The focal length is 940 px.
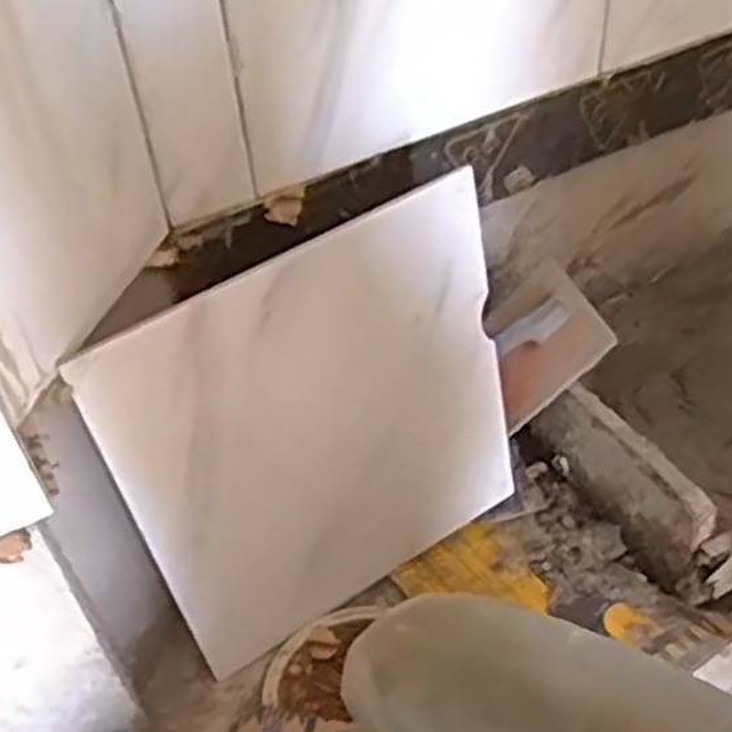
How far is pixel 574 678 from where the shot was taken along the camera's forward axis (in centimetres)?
62.6

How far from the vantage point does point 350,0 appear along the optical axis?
854 mm

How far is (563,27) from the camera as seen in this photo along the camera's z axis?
954 mm

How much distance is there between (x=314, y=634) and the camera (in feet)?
3.14

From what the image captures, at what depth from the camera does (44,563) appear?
68.9 centimetres

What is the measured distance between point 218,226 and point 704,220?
2.657 feet

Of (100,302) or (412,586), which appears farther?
(412,586)

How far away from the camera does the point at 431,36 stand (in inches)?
35.24

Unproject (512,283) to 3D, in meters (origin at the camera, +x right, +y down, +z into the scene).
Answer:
(0.184, -0.100, 1.193)

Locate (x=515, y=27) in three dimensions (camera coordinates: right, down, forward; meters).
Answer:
(0.140, -0.310, 0.919)

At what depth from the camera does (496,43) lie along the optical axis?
924 millimetres

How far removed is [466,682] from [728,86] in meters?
0.84

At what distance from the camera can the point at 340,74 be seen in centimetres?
89.0

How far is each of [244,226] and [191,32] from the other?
0.16 metres

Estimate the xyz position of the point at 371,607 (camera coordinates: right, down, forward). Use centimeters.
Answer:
(0.6, 26.0, 98.9)

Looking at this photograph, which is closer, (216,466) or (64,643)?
(64,643)

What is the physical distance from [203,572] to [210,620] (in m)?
0.06

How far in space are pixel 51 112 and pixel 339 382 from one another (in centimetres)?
37.4

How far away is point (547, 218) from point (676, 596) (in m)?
0.48

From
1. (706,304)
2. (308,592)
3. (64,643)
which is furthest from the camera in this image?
(706,304)

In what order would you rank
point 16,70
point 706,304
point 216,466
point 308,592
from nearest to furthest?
point 16,70
point 216,466
point 308,592
point 706,304

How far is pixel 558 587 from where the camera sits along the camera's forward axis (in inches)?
39.41
